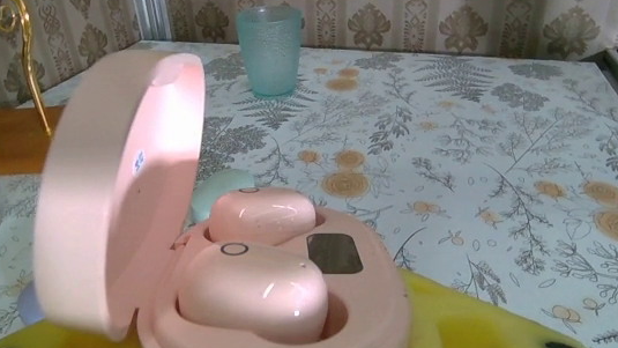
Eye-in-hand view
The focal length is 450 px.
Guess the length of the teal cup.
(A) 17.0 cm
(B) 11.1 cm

(B)

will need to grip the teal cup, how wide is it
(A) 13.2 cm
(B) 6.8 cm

(B)

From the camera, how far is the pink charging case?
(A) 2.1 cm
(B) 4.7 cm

(B)

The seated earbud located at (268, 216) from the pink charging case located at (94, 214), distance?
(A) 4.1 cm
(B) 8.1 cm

(A)

